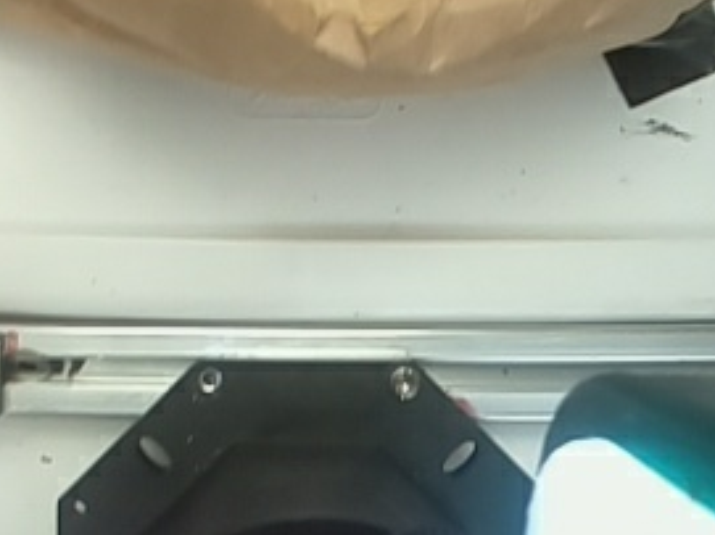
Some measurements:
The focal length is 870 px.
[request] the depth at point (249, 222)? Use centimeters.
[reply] 28.8
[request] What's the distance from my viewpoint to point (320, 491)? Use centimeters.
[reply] 22.9
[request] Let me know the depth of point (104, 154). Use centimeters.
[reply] 28.1
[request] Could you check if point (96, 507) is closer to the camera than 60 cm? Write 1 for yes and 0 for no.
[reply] 1
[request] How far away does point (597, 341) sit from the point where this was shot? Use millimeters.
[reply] 305
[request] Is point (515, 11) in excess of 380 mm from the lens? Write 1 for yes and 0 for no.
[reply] 0
